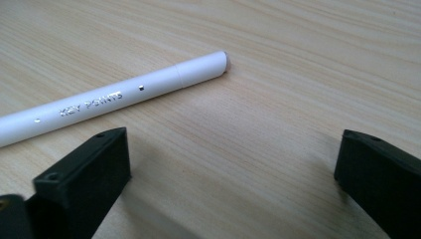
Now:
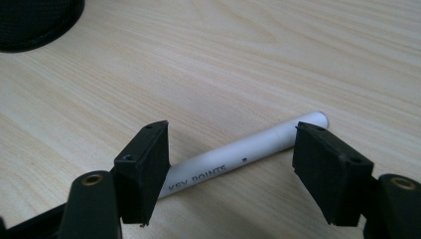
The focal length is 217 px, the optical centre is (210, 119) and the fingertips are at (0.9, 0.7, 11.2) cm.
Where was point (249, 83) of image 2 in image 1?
[168, 36]
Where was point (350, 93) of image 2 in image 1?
[261, 44]
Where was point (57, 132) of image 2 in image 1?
out of view
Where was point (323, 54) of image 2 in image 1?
[243, 13]
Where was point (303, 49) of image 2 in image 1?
[225, 9]
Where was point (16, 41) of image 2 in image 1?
out of view
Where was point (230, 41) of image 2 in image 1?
[158, 1]
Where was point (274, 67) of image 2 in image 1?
[195, 23]
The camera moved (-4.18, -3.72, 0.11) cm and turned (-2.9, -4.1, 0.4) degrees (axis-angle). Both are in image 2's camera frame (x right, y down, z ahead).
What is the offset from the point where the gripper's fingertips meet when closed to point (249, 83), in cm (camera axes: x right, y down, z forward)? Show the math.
In image 1: (168, 36)
Lens distortion: small
Corrected for the turn = (168, 36) rotated by (2.9, 4.1, -0.4) degrees = (183, 24)
Parallax in x = 183 - 249 = -66 px
Pixels from centre = 183 - 210 = -27 px
Depth = (focal length * move right - pixels from centre * move ahead) / parallax = (217 * (-4.18) - (-27) * 0.11) / (-66) = (-907.06 - (-2.97)) / (-66) = -904.09 / (-66) = 13.7 cm
Right of the camera = (x - centre x) * depth / focal length = (249 - 210) * 13.7 / 217 = 2.5 cm
Down from the camera = (y - centre y) * depth / focal length = (83 - 119) * 13.7 / 217 = -2.3 cm
From the fingertips = (right, down, depth) - fingertips = (2.5, -2.3, 13.7) - (0.9, 0.7, 11.2) = (1.6, -3.0, 2.5) cm
Between the fingers? no
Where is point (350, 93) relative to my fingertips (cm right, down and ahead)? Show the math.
In image 1: (261, 44)
Lens distortion: small
Corrected for the turn = (261, 44) rotated by (2.9, 4.1, -0.4) degrees = (278, 29)
Parallax in x = 278 - 350 = -72 px
Pixels from centre = 278 - 210 = 68 px
Depth = (focal length * move right - pixels from centre * move ahead) / parallax = (217 * (-4.18) - 68 * 0.11) / (-72) = (-907.06 - 7.48) / (-72) = -914.54 / (-72) = 12.7 cm
Right of the camera = (x - centre x) * depth / focal length = (350 - 210) * 12.7 / 217 = 8.2 cm
Down from the camera = (y - centre y) * depth / focal length = (93 - 119) * 12.7 / 217 = -1.5 cm
From the fingertips = (right, down, depth) - fingertips = (8.2, -1.5, 12.7) - (0.9, 0.7, 11.2) = (7.3, -2.2, 1.5) cm
Between the fingers? no
